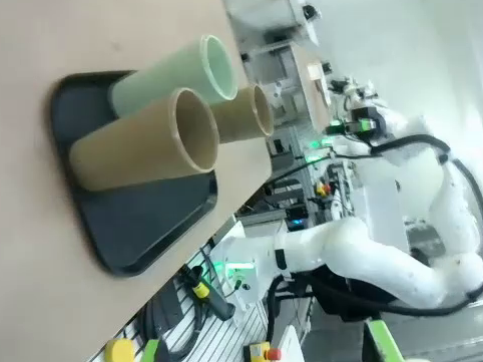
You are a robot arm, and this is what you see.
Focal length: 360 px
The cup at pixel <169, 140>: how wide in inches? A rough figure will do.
3in
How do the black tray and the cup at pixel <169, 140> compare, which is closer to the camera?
the cup
